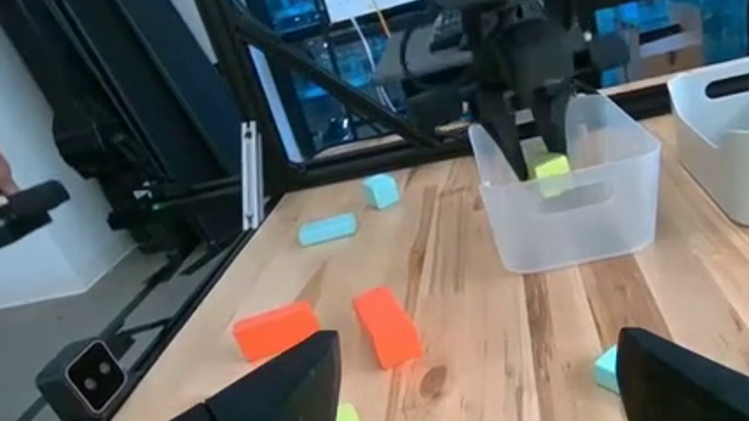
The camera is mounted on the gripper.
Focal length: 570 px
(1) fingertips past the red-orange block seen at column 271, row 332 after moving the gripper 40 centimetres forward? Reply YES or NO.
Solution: YES.
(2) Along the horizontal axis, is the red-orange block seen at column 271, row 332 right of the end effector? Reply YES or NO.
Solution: NO.
